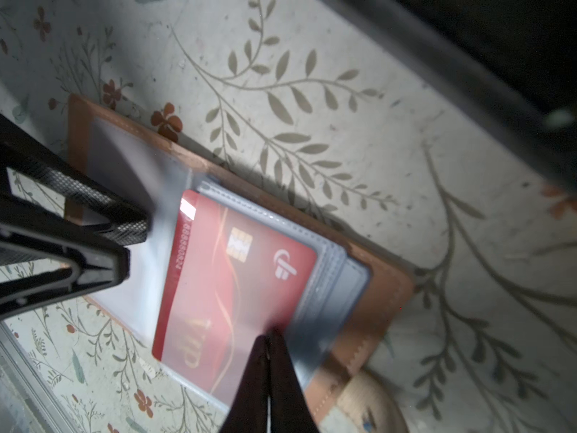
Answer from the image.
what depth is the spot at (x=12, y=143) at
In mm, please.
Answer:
88 mm
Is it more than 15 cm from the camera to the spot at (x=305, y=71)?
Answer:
no
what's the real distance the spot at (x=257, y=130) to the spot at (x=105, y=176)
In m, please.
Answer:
0.086 m
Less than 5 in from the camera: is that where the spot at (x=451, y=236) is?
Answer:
yes
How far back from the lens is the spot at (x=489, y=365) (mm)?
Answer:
79 mm
